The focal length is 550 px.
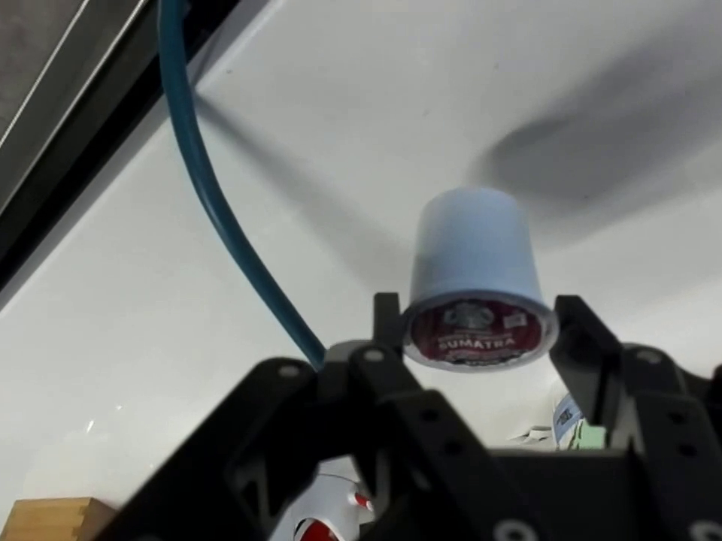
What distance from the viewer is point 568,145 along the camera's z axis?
21.4 centimetres

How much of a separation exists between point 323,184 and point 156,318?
147 mm

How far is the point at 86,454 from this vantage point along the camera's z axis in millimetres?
495

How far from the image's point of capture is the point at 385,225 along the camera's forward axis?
252mm

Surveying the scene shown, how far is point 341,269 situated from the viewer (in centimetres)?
27.9

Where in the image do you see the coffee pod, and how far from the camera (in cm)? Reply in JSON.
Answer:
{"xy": [476, 247], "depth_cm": 16.3}

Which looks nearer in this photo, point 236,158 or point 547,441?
point 236,158

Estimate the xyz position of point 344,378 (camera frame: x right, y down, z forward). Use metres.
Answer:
(-0.004, 0.024, 0.124)

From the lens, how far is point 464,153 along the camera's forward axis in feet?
0.716

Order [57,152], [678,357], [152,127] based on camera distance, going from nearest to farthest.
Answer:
[152,127] < [57,152] < [678,357]

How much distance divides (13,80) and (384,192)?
134.9 cm

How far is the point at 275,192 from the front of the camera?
0.788ft

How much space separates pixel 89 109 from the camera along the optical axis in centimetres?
27.8

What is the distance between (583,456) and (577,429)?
0.250 m

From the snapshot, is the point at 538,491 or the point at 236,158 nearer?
the point at 538,491

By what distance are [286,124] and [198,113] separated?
0.033 metres

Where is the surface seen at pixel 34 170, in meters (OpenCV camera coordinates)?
(-0.180, -0.055, 0.310)

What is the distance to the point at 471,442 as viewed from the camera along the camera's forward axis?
0.291ft
